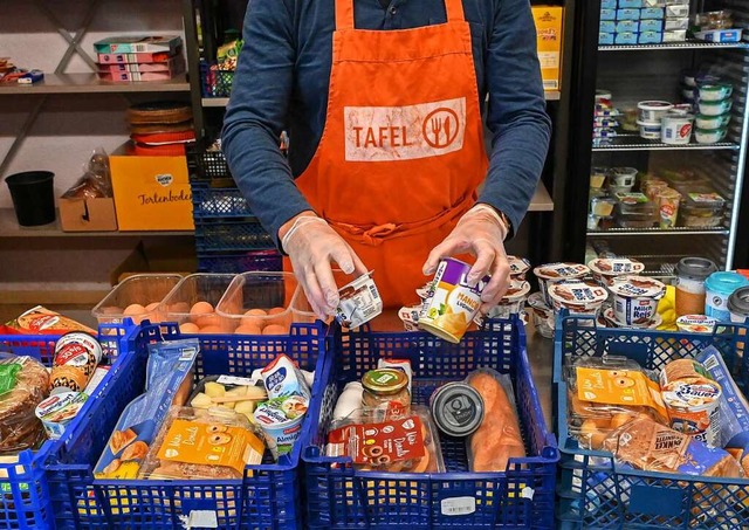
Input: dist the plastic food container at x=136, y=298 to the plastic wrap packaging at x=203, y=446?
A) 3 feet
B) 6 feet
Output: A)
